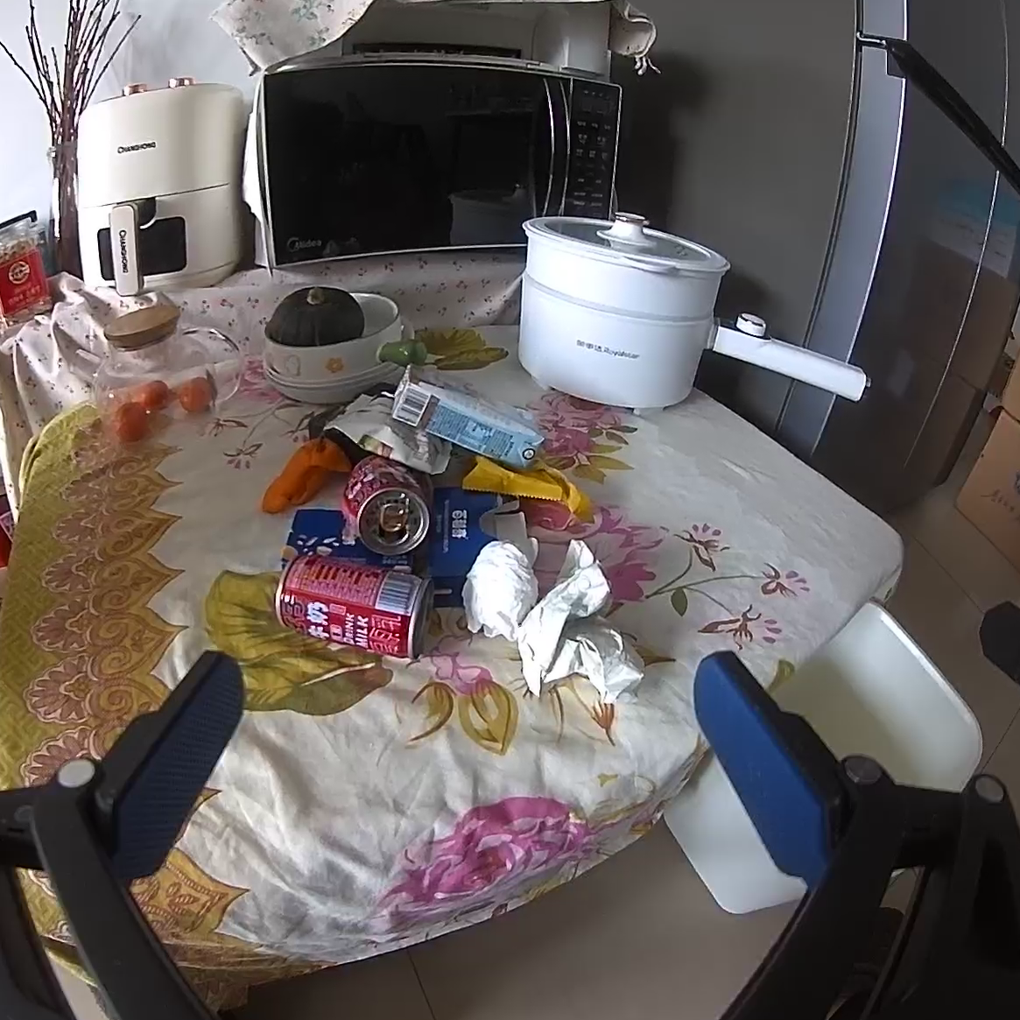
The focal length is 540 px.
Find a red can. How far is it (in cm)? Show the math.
Location: (337, 601)
Endpoints: (343, 644), (361, 564)
Size in the image = √((361 - 343)² + (644 - 564)²) = 82 px
Physical size ≈ 4.8 cm
Distance = focal length × physical size / size in the image = 540 × 4.8 / 82 = 31.6 cm
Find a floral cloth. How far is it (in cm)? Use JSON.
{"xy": [385, 802], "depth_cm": 24.5}
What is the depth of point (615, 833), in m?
0.335
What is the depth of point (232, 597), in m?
0.345
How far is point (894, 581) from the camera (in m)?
0.407
